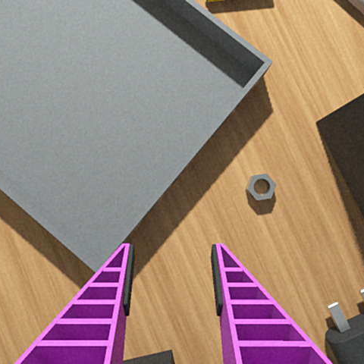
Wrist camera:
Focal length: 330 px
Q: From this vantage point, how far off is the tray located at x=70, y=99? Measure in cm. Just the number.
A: 22.5
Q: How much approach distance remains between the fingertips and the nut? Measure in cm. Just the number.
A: 7.3
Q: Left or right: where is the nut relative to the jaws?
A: right
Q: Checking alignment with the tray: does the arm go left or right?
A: left
